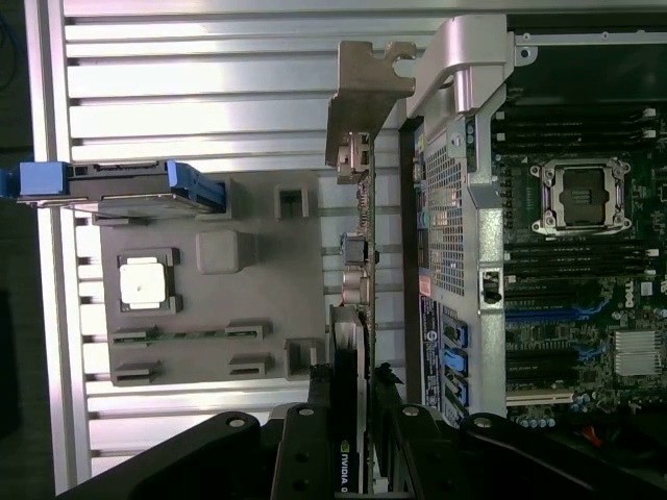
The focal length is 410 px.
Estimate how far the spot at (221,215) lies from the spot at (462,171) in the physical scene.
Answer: Around 214 millimeters.
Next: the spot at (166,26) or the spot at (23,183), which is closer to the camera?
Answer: The spot at (23,183).
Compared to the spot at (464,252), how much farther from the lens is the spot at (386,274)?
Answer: Around 147 millimeters.
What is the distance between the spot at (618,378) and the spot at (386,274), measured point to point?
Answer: Around 259 millimeters.
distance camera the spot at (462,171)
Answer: Around 276 millimeters.
